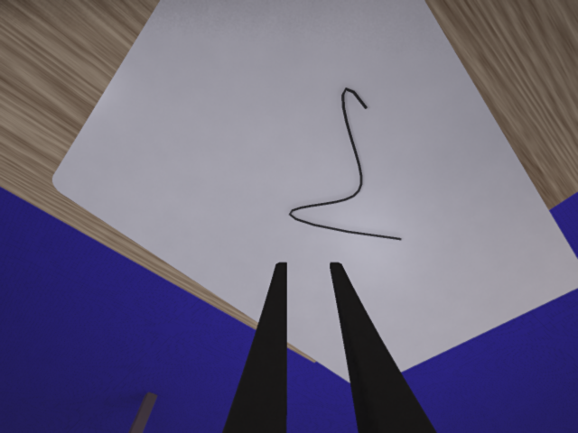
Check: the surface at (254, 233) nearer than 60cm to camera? yes
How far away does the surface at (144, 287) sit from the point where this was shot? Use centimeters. roughly 131.2cm
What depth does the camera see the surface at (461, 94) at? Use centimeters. roughly 29.5cm
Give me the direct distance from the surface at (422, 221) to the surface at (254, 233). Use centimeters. roughly 23.6cm
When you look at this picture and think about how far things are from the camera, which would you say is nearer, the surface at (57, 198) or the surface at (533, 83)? the surface at (533, 83)
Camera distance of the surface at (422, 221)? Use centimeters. roughly 37.4cm
